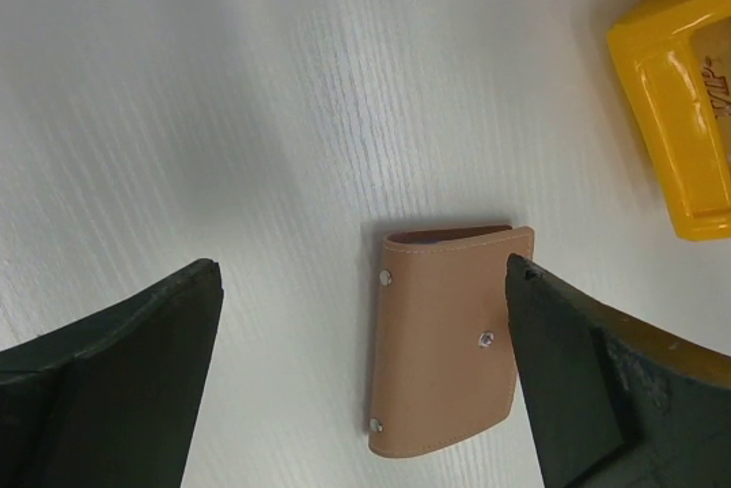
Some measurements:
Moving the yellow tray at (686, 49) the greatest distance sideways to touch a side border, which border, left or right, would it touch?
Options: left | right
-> left
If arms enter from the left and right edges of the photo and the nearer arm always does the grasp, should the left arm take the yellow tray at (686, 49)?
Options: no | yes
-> no
